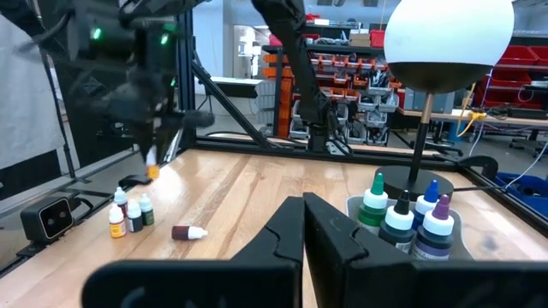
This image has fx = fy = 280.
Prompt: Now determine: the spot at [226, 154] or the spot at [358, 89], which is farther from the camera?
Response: spot at [358, 89]

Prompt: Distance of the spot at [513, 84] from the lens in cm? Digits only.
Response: 337

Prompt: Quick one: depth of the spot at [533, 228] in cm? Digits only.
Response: 47

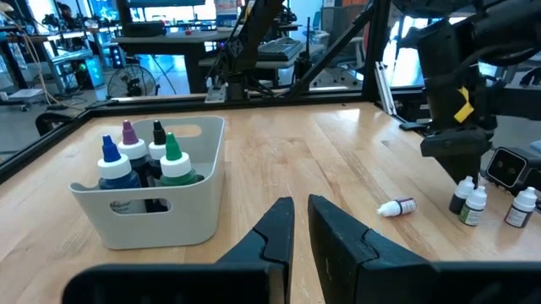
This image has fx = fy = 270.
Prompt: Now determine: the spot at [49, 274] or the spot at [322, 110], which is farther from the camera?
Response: spot at [322, 110]

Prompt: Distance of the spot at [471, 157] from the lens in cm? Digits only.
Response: 31

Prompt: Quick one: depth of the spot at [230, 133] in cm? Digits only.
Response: 58

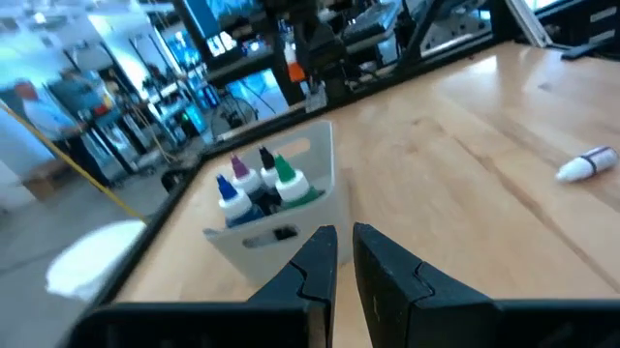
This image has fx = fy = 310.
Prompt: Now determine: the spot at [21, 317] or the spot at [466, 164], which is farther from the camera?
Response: spot at [21, 317]

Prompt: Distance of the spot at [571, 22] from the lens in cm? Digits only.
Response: 64

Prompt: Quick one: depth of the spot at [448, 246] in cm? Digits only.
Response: 27

